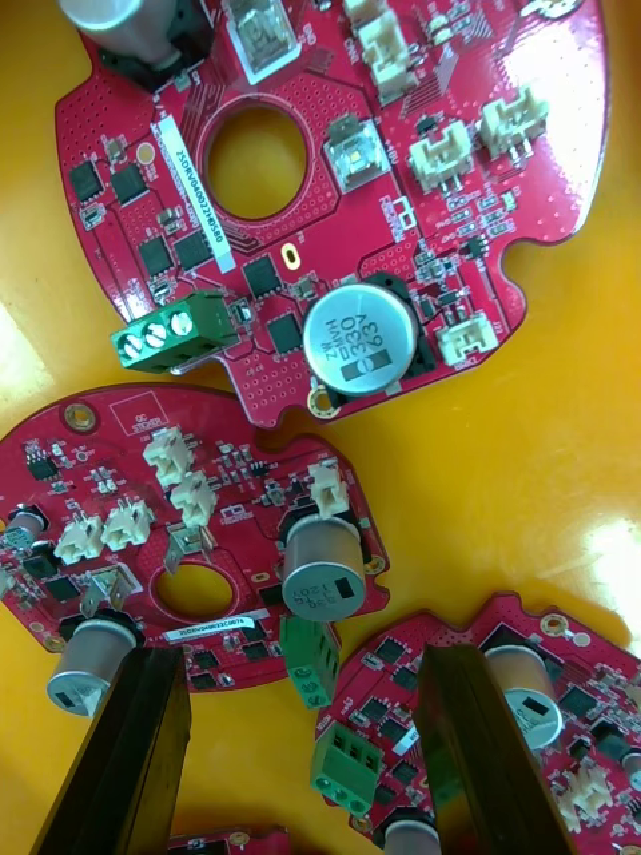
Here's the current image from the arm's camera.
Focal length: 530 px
If the camera pans steadily, which direction, left or right, makes the circuit board at (428, 189) drop out of view soonest?
A) right
B) left
B) left
For the shortest reach from an image edge to the circuit board at (428, 189), should the arm enter from the right or left edge?
A) right
B) left
A) right
Which way must the camera pan, left or right, for the green block at (200, 322) to leave the frame without ever passing the middle?
A) right
B) left
A) right
If the green block at (200, 322) were knocked straight sideways toward the closer of the photo's left and right edges, which edge would it head for, left or right?
A) left
B) right
A) left
